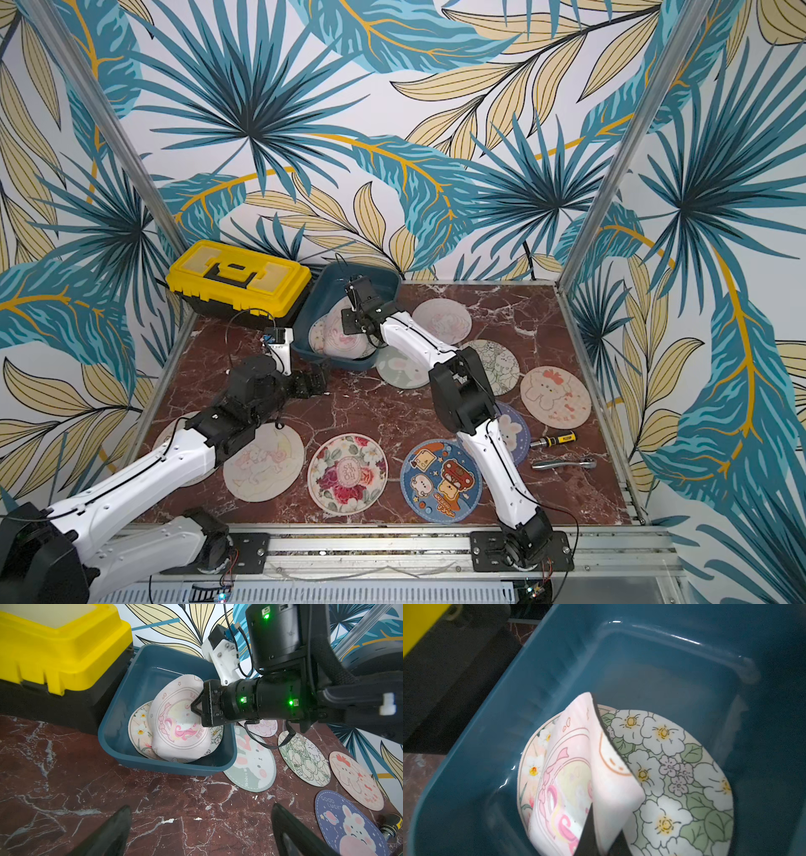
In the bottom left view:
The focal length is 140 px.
Prompt: How far must the fingertips go to be at the dark teal plastic storage box @ column 122, row 739 in inches? Just the number.
Response: 10.1

Prompt: How far ahead along the tool axis is the bent pink round coaster @ column 181, row 730 from the TCP in inches? Just the number.
Response: 8.1

Prompt: Looking at the image, is the bent pink round coaster @ column 181, row 730 situated on the gripper's left or right?
Response: left

